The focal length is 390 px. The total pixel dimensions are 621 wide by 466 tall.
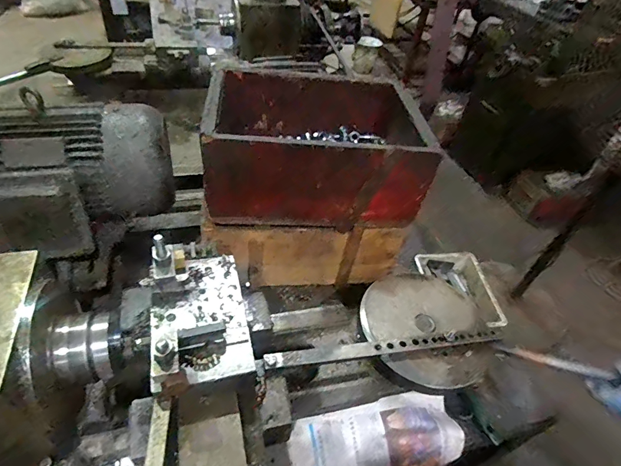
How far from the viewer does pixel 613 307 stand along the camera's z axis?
1895mm

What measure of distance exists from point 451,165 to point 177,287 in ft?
7.877

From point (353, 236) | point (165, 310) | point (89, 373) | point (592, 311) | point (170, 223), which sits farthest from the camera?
point (592, 311)

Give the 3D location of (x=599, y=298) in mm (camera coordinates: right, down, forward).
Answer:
(1374, 316, 1907)

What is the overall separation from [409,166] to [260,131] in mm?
323

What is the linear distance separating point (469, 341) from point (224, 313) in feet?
1.109

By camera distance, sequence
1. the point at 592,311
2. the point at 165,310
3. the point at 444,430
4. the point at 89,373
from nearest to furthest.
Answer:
the point at 89,373
the point at 165,310
the point at 444,430
the point at 592,311

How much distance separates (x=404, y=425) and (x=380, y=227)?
0.310m

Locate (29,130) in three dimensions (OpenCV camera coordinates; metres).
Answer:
(-0.414, -0.151, 0.564)

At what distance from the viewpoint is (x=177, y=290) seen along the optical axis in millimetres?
491

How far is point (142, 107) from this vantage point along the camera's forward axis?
659mm

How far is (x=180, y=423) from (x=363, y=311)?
28.4 cm

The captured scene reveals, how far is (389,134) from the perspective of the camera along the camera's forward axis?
0.780m

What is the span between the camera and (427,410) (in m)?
0.597

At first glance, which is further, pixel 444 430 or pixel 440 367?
pixel 444 430

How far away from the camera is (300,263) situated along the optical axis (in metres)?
0.730

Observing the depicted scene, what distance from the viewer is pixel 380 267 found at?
29.95 inches

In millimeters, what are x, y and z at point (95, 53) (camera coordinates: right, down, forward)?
(-624, -518, 1124)

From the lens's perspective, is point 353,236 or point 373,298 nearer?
point 373,298

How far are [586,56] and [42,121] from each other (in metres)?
2.097

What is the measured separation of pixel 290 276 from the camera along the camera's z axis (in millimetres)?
752

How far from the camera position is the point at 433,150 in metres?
0.586

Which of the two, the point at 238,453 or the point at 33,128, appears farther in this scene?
the point at 33,128
